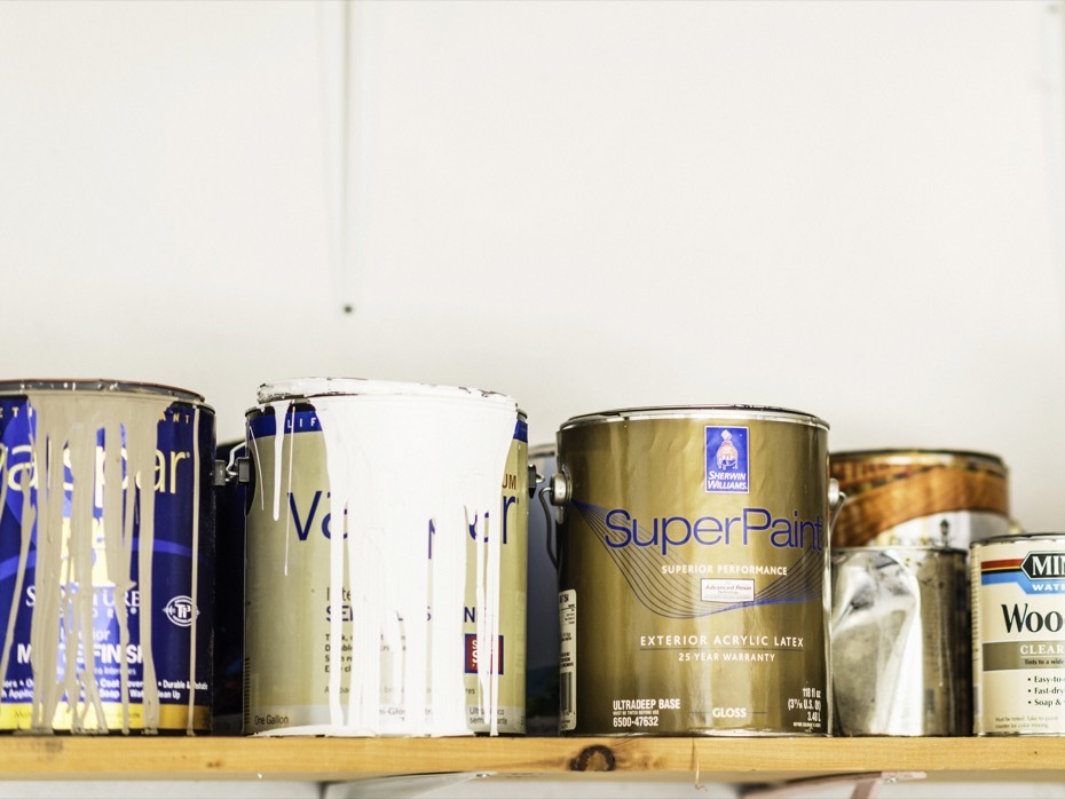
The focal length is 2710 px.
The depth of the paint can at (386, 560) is 1.571 meters.
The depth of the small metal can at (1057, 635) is 1.678 meters.
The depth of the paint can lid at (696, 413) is 1.637 meters.
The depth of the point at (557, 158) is 1.959 meters.
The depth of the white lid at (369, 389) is 1.583 meters.
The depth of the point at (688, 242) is 1.972 meters.
